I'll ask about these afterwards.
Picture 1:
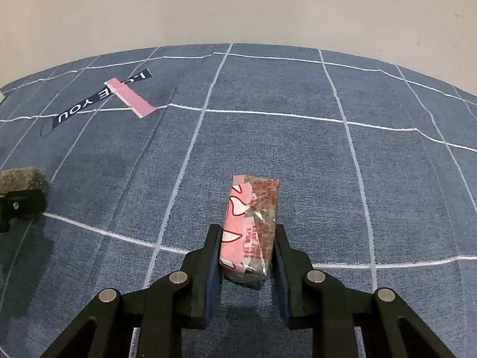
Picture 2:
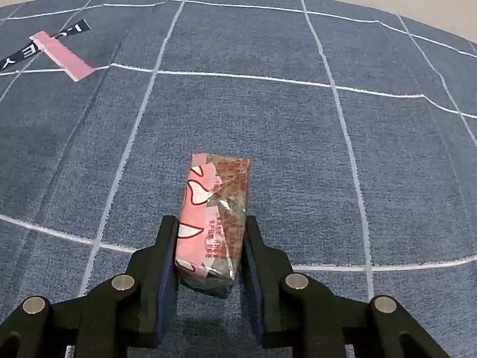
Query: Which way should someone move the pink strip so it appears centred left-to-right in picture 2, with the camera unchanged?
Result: right
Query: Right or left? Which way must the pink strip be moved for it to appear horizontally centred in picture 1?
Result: right
